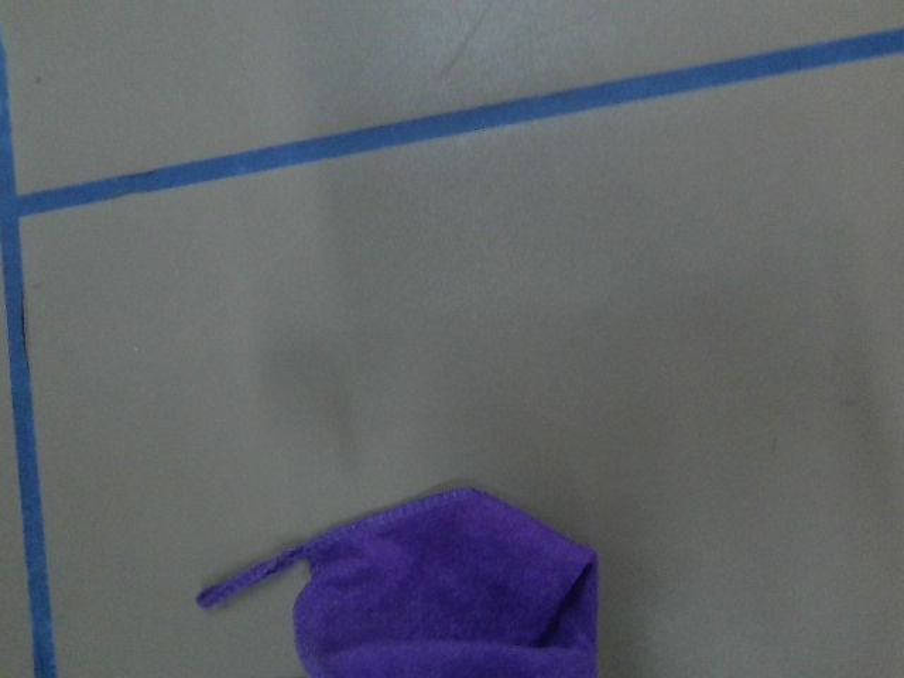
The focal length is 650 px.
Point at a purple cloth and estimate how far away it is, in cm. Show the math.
Position in the image: (449, 585)
Opposite edges: (223, 583), (596, 583)
Size in the image = 596 - 223 = 373 px
Physical size ≈ 15.2 cm
Distance from the camera = focal length · physical size / size in the image = 650 · 15.2 / 373 = 26.5 cm
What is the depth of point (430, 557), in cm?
25.8
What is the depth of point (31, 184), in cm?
29.6
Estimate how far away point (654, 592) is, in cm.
25.5
